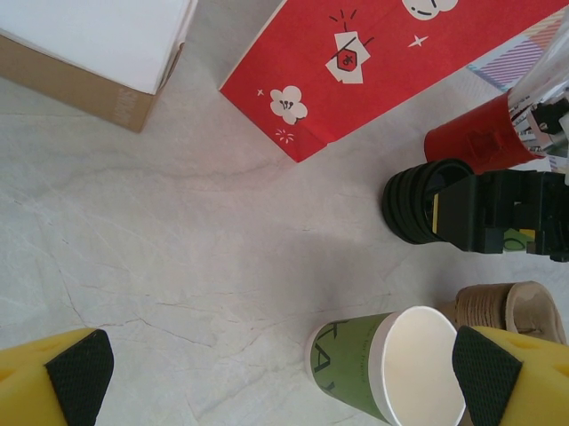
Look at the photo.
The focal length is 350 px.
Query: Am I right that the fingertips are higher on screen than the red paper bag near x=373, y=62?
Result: No.
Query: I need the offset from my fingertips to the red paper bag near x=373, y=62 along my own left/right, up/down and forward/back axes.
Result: 6.6 centimetres to the right, then 6.1 centimetres up, then 19.7 centimetres forward.
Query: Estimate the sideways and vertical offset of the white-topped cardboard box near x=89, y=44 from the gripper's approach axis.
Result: 12.6 centimetres to the left, then 7.3 centimetres up.
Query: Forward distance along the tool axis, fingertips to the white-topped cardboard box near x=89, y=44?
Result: About 18.7 centimetres.
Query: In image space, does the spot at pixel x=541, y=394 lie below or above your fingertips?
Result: Below.
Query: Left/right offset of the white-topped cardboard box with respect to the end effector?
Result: 12.6 centimetres to the left.
